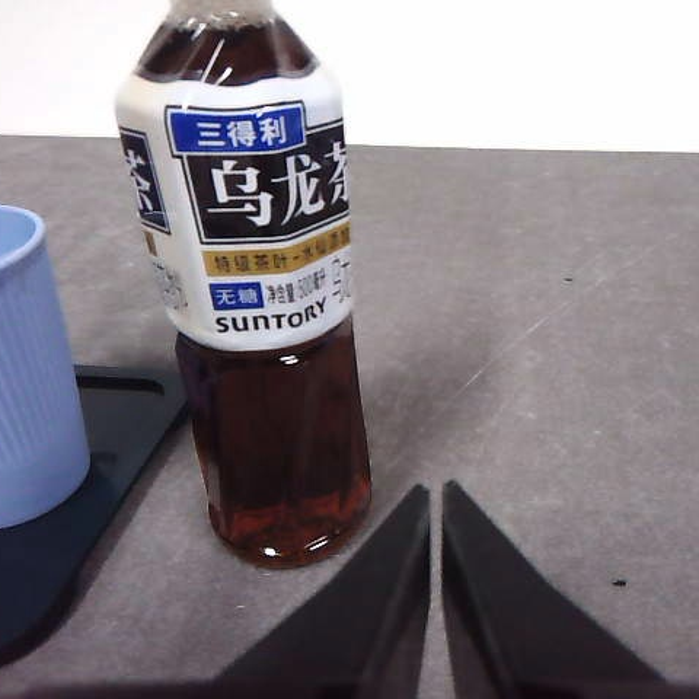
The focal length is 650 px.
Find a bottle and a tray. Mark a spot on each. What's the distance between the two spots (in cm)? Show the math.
Bottle: at (232, 120), depth ≈ 15.8 cm
Tray: at (18, 571), depth ≈ 23.6 cm
Gap in the image plane ≈ 16.8 cm
Depth gap = 23.6 − 15.8 = 7.8 cm
Straight-line distance = √(gap in the image plane² + depth gap²) = √(16.8² + 7.8²) = 18.5 cm
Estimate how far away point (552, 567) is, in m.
0.246
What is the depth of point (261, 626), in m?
0.221
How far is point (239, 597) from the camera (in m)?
0.235
